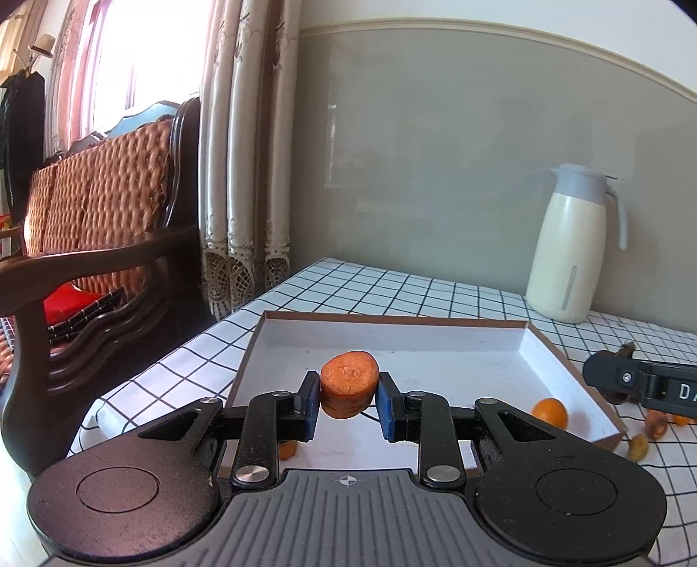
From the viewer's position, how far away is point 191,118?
0.61 metres

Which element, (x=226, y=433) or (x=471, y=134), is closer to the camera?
(x=226, y=433)

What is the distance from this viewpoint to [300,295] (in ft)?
1.71

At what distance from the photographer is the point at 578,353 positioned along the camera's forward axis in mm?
390

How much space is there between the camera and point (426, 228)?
641mm

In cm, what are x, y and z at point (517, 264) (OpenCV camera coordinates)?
(34.0, -7.3, 59.4)

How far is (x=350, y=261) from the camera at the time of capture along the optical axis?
72.1cm

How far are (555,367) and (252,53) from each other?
0.74 metres

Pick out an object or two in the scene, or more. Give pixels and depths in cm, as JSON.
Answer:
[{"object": "carrot chunk", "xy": [349, 384], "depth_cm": 13.8}, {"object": "tray", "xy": [549, 349], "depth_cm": 32.8}]

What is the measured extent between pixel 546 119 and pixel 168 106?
3.003ft

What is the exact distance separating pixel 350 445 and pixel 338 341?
0.14 meters

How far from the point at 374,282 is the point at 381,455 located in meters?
0.40

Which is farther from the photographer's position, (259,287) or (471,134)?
(259,287)

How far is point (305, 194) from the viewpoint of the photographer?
0.71 m

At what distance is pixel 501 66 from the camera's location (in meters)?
0.47

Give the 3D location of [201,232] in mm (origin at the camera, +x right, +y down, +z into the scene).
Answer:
(-328, -152, 664)

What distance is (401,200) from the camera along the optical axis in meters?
0.64

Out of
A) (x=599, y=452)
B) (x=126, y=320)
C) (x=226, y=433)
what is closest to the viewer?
(x=599, y=452)
